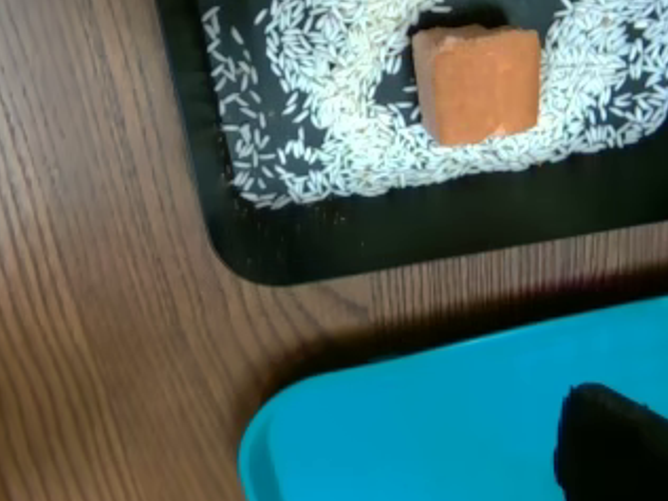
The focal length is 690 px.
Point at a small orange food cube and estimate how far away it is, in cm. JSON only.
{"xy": [478, 66], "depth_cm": 22.3}
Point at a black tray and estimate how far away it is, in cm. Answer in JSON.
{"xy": [662, 178], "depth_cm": 26.3}
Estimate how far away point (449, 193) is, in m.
0.263
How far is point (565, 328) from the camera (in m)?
0.299
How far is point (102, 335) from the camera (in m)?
0.291
